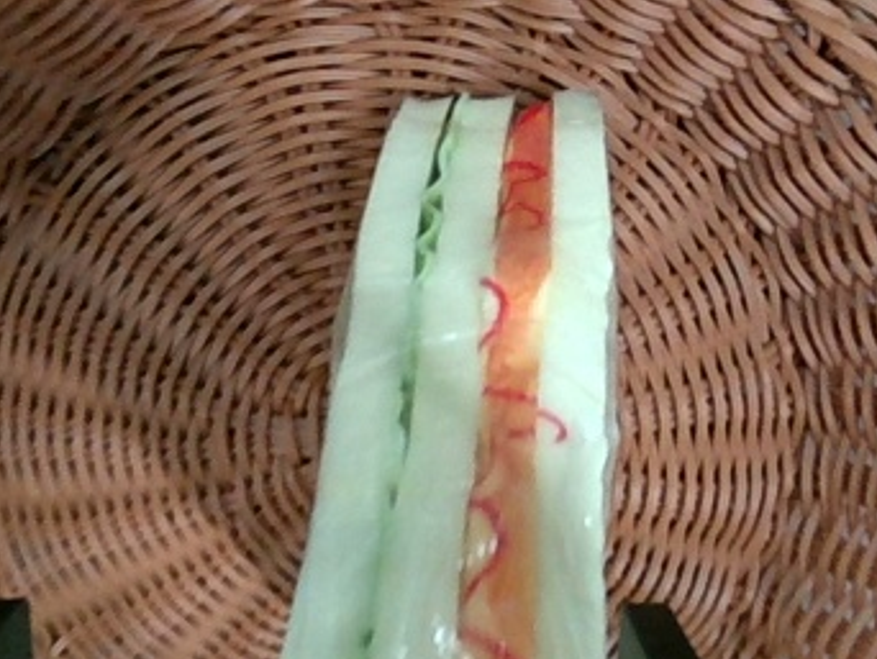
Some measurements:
hand-frame displacement to the round reddish-brown basket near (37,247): Left: 80 mm, up: 50 mm, forward: 97 mm
